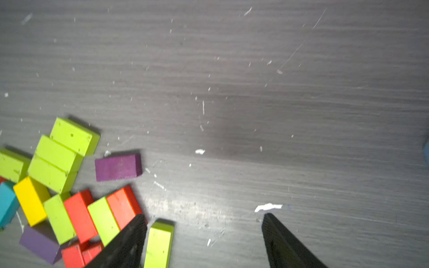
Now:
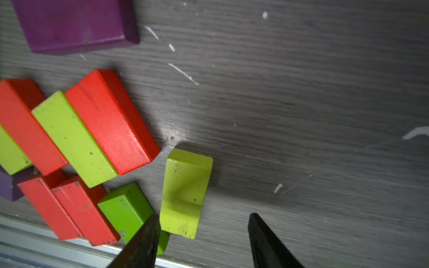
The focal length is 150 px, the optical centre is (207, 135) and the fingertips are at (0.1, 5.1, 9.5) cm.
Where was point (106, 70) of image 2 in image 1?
[126, 186]
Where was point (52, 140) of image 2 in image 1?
[93, 221]
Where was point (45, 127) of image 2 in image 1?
[91, 214]
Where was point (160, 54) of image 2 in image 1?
[150, 178]
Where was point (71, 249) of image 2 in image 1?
out of view
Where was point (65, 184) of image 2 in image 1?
[91, 248]
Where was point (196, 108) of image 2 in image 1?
[165, 201]
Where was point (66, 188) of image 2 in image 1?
[91, 251]
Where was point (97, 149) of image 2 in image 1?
[115, 225]
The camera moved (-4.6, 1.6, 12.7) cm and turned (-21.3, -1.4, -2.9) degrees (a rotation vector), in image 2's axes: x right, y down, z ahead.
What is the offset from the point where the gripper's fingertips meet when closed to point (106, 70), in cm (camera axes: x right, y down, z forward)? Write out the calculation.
Same point in image 1: (126, 186)
Lens distortion: small, but non-square pixels can throw off triangulation
Depth ≈ 8.8 cm
Right of the camera ≈ -5.9 cm
Down from the camera ≈ -3.6 cm
From the fingertips = (right, down, depth) - fingertips = (-5.9, -3.6, 8.8) - (0.1, 5.1, 9.5) = (-6.0, -8.7, -0.7) cm
Would closing now pinch that exact spot? no
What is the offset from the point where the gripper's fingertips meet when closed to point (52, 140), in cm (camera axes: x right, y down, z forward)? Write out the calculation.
Same point in image 1: (93, 221)
Lens distortion: small
Without the rotation = (93, 221) rotated by (21.3, 1.4, 2.9) degrees = (109, 152)
Shift in x = 109 - 52 = 57 px
Pixels from centre = 109 - 207 = -98 px
Depth = (focal length * move right - pixels from centre * move ahead) / shift = (150 * (-4.6) - (-98) * 12.7) / 57 = (-690 - (-1244.6)) / 57 = 554.6 / 57 = 9.7 cm
Right of the camera = (x - centre x) * depth / focal length = (52 - 207) * 9.7 / 150 = -10.0 cm
Down from the camera = (y - centre y) * depth / focal length = (140 - 135) * 9.7 / 150 = 0.3 cm
From the fingertips = (right, down, depth) - fingertips = (-10.0, 0.3, 9.7) - (0.1, 5.1, 9.5) = (-10.1, -4.8, 0.2) cm
Would closing now pinch that exact spot? no
